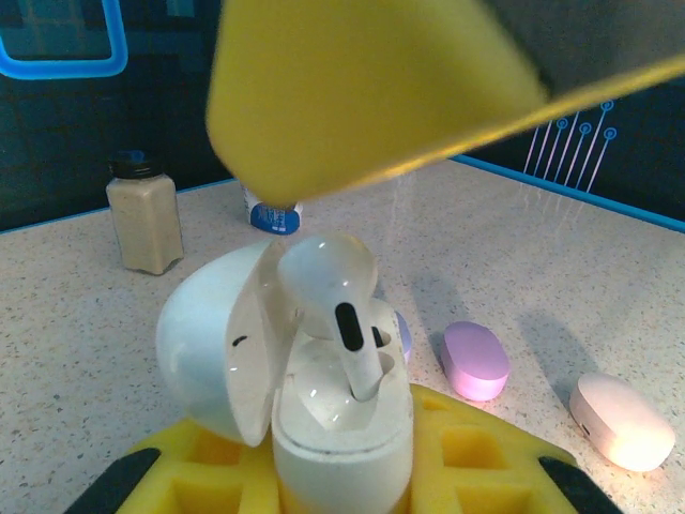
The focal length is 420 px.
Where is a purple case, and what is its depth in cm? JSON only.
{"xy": [474, 359], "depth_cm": 27.9}
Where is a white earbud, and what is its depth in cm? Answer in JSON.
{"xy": [329, 273], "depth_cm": 6.1}
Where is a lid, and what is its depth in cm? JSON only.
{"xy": [227, 327], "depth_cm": 5.1}
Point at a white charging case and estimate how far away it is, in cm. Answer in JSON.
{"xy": [617, 418], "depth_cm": 24.2}
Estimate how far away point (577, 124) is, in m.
0.663
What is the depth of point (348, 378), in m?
0.061
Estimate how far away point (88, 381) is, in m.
0.272
